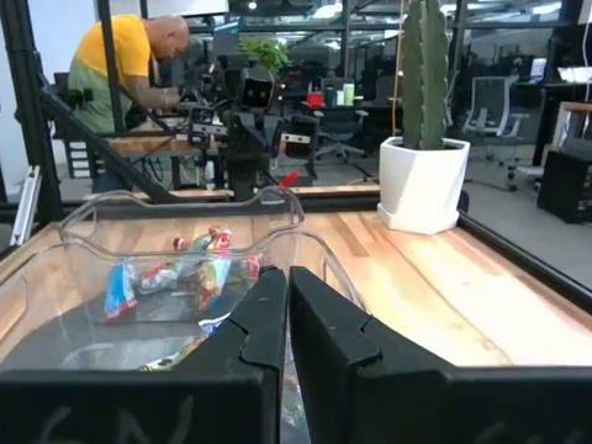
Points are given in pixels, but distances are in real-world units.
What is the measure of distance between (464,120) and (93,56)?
14.740 feet

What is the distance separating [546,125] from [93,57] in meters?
4.27

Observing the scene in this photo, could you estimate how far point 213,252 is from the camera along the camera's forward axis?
476 millimetres

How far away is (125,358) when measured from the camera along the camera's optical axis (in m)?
0.35

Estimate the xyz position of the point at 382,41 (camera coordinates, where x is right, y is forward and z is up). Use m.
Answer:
(0.982, 4.700, 2.071)

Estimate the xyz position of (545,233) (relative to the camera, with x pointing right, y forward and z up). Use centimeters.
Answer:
(175.5, 302.2, -8.2)

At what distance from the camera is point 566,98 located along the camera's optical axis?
150.17 inches

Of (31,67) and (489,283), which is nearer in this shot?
(489,283)

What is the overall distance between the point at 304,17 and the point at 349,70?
787 mm

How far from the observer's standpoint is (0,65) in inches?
117.27

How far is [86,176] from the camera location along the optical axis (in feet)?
5.70

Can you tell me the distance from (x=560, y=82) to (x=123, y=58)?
366.1 cm

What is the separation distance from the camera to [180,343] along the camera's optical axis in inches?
14.73

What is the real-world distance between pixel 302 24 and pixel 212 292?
474.3 centimetres

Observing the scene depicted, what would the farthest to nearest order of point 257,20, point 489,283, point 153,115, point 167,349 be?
point 257,20, point 153,115, point 489,283, point 167,349

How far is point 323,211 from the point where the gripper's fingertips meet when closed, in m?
0.67

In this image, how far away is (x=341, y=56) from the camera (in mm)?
4649

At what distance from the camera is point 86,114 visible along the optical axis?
1.83 m

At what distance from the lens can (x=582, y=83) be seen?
11.676ft

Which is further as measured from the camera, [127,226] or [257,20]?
[257,20]

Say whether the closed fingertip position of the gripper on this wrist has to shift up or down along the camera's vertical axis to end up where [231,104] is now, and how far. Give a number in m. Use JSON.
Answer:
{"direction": "up", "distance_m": 0.192}

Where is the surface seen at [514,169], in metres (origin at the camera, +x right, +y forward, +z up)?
(2.191, 4.276, 0.530)

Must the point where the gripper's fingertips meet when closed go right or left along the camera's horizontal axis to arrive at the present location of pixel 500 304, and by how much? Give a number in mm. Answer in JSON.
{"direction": "right", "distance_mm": 227}

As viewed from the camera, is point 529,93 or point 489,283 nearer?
point 489,283

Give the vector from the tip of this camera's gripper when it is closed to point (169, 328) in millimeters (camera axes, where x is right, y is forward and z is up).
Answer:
(-128, 289, -91)

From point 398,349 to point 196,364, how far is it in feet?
0.10

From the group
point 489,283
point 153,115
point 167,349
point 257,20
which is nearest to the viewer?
point 167,349
